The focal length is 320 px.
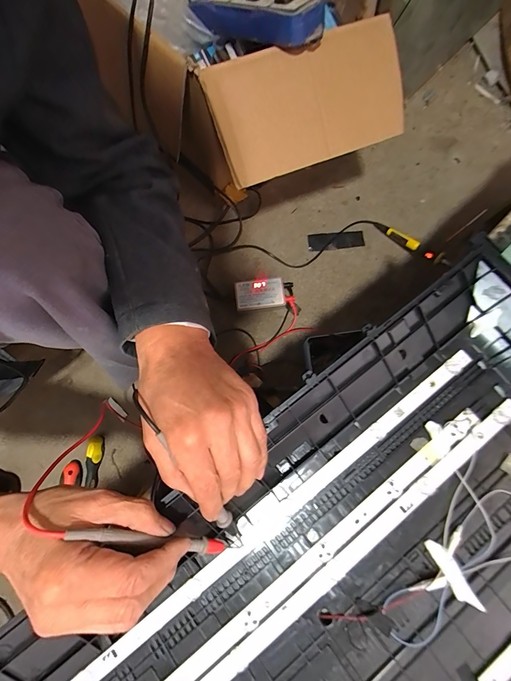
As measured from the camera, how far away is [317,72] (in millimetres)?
388

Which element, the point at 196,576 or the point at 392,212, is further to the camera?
the point at 392,212

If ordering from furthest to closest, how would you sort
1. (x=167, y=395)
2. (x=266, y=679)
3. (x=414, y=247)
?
(x=414, y=247)
(x=266, y=679)
(x=167, y=395)

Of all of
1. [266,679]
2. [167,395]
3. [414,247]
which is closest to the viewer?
[167,395]

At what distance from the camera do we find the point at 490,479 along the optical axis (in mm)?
303

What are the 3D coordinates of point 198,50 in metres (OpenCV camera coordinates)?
(-0.077, -0.394, 0.431)

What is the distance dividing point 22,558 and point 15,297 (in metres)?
0.171

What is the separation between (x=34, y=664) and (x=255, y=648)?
185 millimetres

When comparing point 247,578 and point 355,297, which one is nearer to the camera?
point 247,578

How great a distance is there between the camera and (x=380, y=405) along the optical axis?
12.48 inches

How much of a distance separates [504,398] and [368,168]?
0.573m

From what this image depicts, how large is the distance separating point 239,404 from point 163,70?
415 mm

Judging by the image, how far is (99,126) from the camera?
26.3 cm

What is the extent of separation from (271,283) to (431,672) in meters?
0.535

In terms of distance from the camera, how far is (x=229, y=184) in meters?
0.604

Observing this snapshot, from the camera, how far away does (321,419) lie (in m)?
0.302

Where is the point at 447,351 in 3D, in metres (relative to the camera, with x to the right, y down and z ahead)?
(0.199, 0.012, 0.330)

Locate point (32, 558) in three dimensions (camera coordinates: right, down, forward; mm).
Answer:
(-144, 141, 205)

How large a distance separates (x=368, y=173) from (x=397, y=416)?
58.7cm

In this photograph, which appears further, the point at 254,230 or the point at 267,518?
the point at 254,230

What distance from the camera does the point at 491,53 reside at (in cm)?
70.0

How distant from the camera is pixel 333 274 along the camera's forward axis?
65.4 centimetres

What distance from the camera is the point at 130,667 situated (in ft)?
0.904
